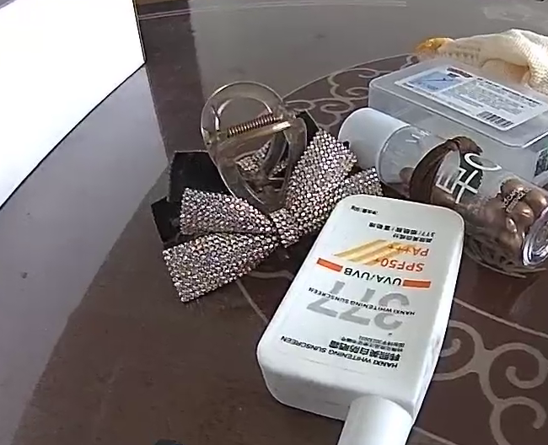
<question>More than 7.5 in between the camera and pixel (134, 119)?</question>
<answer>yes</answer>
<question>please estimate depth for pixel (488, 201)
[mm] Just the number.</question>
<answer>168</answer>
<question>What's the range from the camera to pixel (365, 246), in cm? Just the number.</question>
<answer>17.4</answer>
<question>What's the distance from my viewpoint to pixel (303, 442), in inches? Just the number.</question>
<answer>5.4</answer>
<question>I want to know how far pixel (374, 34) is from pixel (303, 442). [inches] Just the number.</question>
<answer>13.7</answer>
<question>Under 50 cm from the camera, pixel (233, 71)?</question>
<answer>yes</answer>
